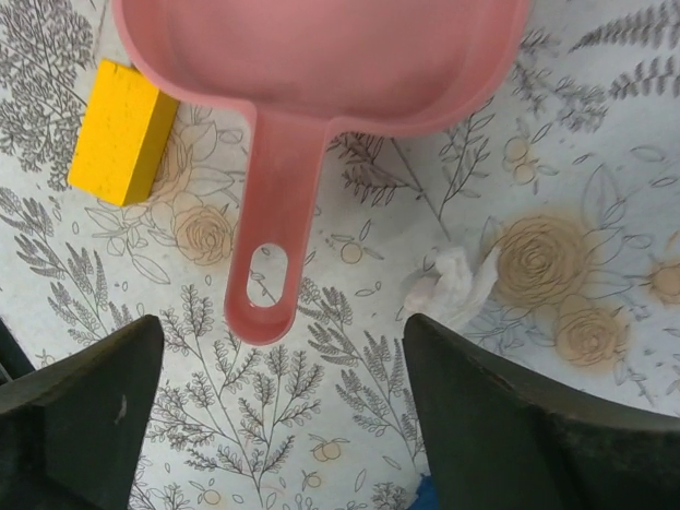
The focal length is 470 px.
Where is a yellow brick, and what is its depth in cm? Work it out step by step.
Location: (131, 109)
Edges: (83, 122), (163, 149)
Size in the image = sqrt((163 - 83)^2 + (149 - 122)^2) = 84 px
True size ≈ 3.1 cm
Distance = focal length * true size / size in the image = 470 * 3.1 / 84 = 17.3 cm
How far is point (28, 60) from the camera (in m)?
0.20
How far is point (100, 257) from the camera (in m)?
0.22
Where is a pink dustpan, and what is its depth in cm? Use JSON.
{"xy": [326, 68], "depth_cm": 18.7}
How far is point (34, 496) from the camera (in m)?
0.07
